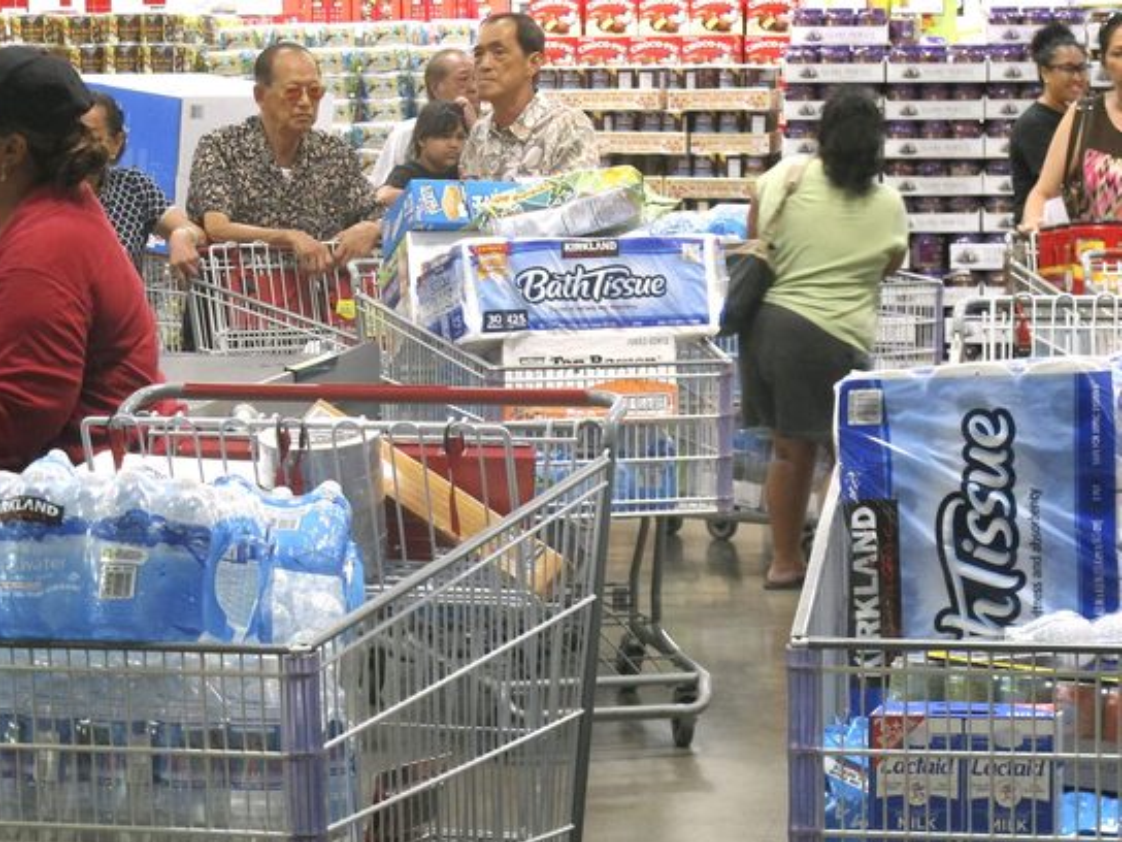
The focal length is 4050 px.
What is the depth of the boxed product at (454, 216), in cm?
1065.5
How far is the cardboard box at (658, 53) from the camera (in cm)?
2539.6
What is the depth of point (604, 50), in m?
25.552
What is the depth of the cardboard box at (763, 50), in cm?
2555.2
